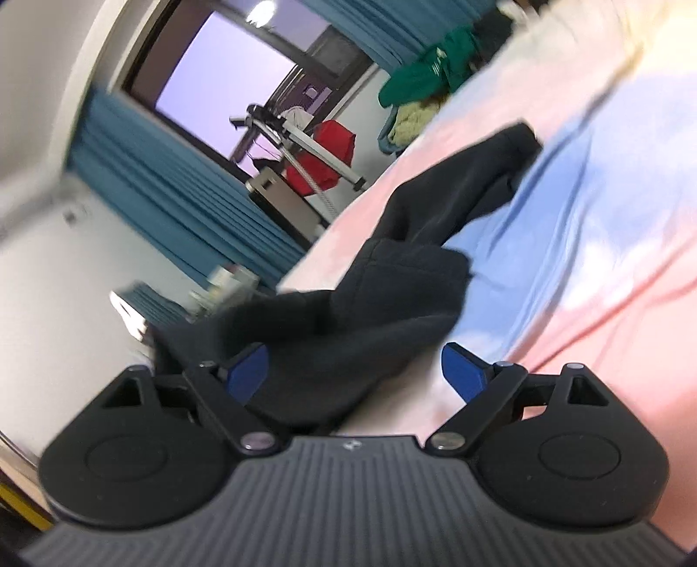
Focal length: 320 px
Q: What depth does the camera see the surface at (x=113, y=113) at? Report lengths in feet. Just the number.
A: 5
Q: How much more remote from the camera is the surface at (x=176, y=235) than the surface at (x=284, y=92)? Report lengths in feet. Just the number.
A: 1
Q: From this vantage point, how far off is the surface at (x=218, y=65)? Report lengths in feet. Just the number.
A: 6
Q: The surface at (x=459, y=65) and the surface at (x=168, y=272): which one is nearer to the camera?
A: surface at (x=459, y=65)
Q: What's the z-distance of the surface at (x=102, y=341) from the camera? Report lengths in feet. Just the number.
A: 5
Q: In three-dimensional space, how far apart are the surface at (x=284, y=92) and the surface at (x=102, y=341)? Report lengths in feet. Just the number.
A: 6
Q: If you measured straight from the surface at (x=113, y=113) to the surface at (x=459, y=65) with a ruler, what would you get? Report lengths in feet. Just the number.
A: 8
